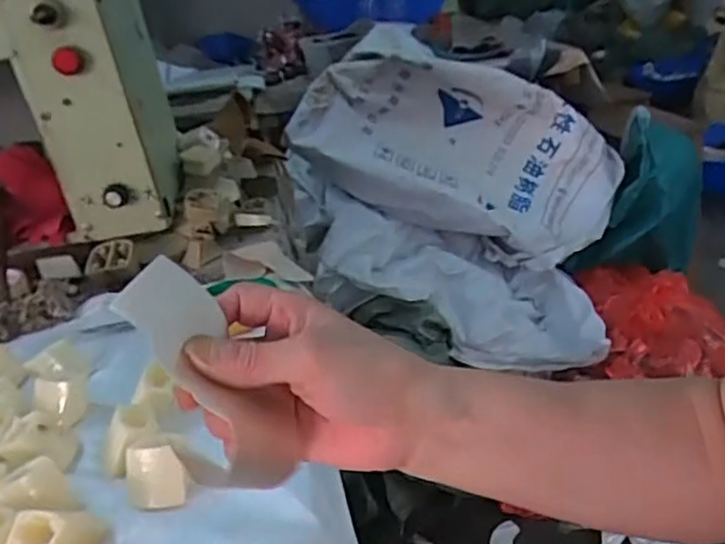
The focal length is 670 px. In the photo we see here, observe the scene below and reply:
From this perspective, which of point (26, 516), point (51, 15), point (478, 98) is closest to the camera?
point (26, 516)

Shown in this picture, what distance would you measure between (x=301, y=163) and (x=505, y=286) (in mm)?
476

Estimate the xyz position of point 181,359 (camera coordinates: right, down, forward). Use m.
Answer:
(-0.078, 0.037, 0.294)

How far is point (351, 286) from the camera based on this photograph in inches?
45.28

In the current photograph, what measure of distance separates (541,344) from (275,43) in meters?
1.06

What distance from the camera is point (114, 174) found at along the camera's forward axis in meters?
0.77

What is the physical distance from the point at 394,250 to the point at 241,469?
3.263 feet

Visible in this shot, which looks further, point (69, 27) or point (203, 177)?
point (203, 177)

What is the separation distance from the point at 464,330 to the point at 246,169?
51.1cm

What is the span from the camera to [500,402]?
1.062 feet

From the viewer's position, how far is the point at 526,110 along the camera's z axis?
1.48 m

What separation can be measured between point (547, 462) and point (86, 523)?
0.29 metres

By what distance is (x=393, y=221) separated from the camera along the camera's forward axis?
4.451 ft

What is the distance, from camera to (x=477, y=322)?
4.110 feet

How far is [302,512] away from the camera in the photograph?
16.56 inches

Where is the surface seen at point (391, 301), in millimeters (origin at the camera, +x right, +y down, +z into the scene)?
(50, 51, 1148)

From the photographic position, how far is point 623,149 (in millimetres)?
1564

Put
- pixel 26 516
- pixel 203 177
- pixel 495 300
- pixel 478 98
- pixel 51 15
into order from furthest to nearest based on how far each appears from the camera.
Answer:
pixel 478 98 > pixel 495 300 > pixel 203 177 > pixel 51 15 > pixel 26 516

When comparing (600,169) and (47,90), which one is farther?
(600,169)

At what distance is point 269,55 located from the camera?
1845mm

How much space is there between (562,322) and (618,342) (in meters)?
0.11

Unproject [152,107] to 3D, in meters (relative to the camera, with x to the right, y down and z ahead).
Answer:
(-0.276, -0.217, 0.909)
